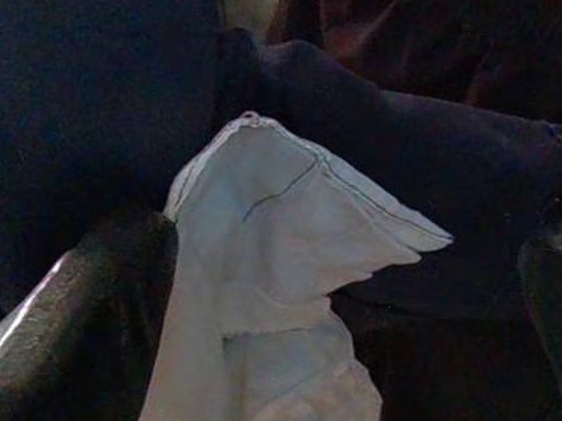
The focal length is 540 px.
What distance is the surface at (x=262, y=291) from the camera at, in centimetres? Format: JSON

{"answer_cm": 13.4}

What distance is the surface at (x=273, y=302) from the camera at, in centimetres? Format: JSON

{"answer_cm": 13.8}

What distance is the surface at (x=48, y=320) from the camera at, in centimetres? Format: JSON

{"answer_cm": 6.4}

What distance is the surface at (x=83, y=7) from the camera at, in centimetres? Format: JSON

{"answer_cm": 9.9}

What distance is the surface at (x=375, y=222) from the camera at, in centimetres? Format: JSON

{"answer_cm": 12.6}

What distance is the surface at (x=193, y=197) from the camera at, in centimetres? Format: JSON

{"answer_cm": 10.4}

